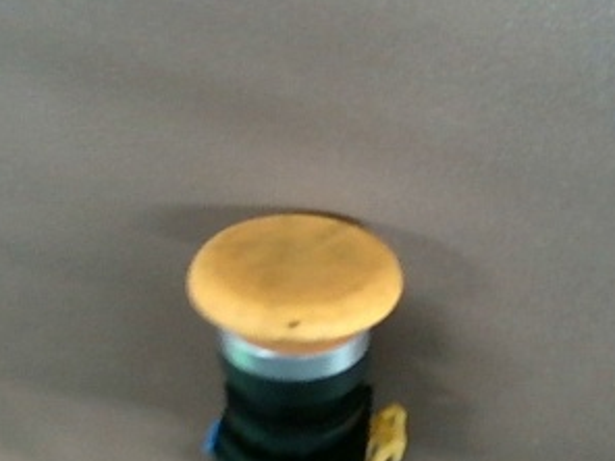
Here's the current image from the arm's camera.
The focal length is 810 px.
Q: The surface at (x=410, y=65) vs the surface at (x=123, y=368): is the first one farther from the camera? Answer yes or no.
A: no
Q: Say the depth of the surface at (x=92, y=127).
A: 6.3in
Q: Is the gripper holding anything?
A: No held object can be clearly made out in this view.
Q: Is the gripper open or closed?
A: That can't be told, as no fingers or jaws are visible.
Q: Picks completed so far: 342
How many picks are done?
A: 342 picks have been completed so far.
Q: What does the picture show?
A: A blurry view of a rounded yellow-orange disc on a silver ring and a dark ribbed body, in front of a plain grey-brown surface, with small bits of blue and yellow at the bottom edge.
